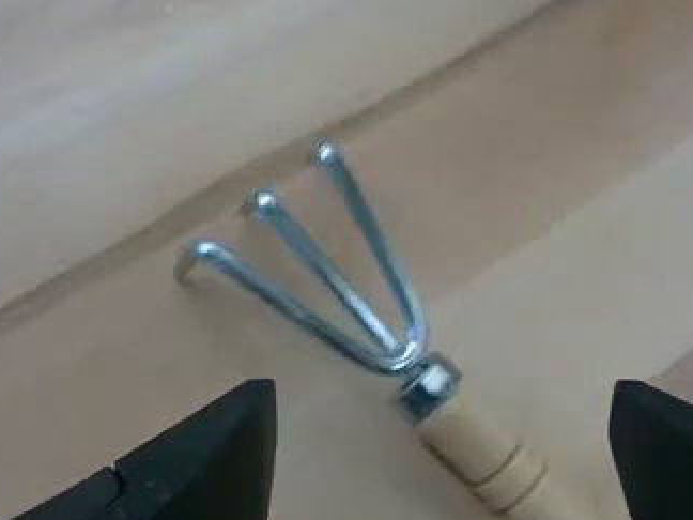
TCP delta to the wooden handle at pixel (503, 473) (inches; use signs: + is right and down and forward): (0.6, 1.2, 1.0)
